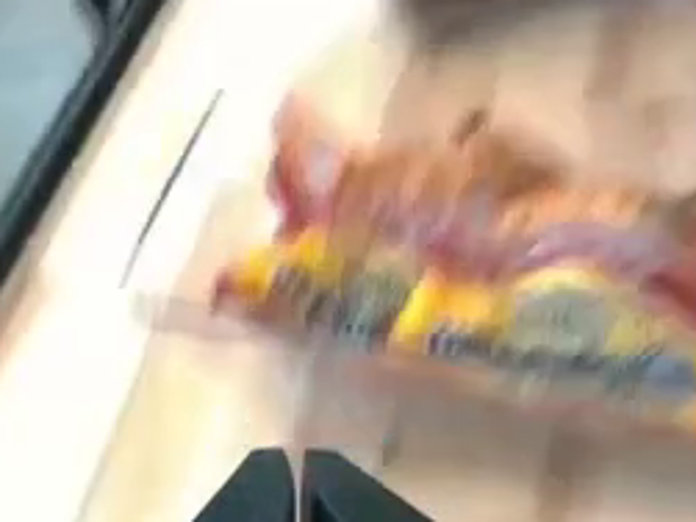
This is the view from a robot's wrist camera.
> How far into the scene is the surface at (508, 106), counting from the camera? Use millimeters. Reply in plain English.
From the lens, the surface at (508, 106) is about 480 millimeters away.
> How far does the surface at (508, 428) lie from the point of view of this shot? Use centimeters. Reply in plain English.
In camera coordinates, the surface at (508, 428) has a depth of 36.5 centimeters.
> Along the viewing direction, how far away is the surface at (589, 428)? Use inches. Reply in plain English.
Looking through the camera, the surface at (589, 428) is about 13.6 inches away.
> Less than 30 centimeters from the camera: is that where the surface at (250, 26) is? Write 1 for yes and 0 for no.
0
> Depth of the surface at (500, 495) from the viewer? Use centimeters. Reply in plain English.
Along the camera's viewing axis, the surface at (500, 495) is 34.8 centimeters out.
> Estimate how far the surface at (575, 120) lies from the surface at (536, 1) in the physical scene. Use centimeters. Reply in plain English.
The distance separating the surface at (536, 1) and the surface at (575, 120) is roughly 7.8 centimeters.
